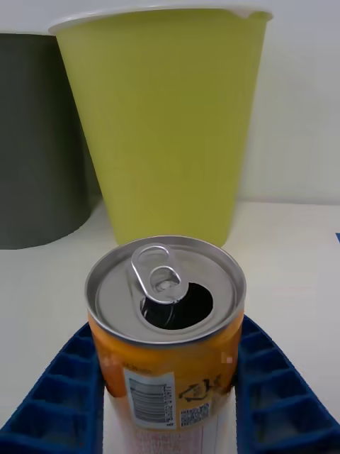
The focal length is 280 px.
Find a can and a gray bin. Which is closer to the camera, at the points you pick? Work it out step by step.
Can: pixel (161, 355), depth ≈ 8.2 cm
Gray bin: pixel (42, 186), depth ≈ 33.0 cm
Depths: 8.2 < 33.0
Closer to the camera: can
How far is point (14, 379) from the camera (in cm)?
20.2
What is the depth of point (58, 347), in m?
0.225
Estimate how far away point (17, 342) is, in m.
0.230
